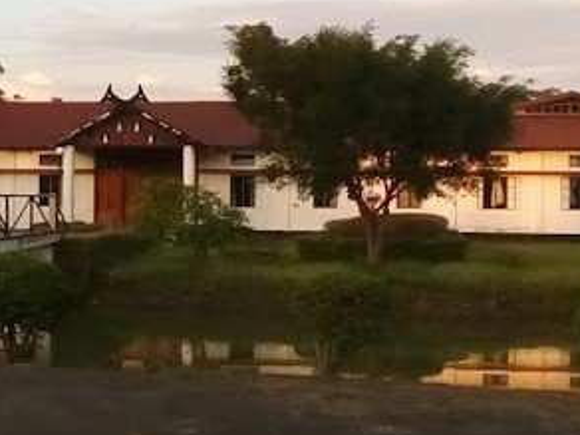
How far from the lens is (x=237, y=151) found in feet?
128

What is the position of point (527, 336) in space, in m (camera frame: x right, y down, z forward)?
(4.19, 2.10, 23.97)

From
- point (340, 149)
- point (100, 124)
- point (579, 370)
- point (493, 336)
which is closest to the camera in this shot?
point (579, 370)

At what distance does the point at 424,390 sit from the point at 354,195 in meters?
18.2

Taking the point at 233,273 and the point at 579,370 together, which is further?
the point at 233,273

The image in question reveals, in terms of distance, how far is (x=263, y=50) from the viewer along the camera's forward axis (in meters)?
29.9

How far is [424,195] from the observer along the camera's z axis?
3037 cm

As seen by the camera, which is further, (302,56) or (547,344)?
(302,56)

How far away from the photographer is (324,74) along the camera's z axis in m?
29.0

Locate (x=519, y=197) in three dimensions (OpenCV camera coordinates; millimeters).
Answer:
(6836, -612, 40259)

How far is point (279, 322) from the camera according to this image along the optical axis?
25.9 metres

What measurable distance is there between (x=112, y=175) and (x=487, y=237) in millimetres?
11271

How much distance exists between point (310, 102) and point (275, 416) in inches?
757

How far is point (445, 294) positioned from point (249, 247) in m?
7.46

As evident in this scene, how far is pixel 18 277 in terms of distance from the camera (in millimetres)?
15809

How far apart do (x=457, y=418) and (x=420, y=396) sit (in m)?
1.17

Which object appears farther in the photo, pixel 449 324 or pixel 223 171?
pixel 223 171

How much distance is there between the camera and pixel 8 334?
16.3 m

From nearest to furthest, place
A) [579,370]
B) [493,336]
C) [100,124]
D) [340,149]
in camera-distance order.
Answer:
1. [579,370]
2. [493,336]
3. [340,149]
4. [100,124]

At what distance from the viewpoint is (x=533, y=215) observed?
40.2m

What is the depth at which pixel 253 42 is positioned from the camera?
30.2 m

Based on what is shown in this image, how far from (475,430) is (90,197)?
2955cm

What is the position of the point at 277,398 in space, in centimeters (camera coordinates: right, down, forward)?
(-12, 152, 1123)
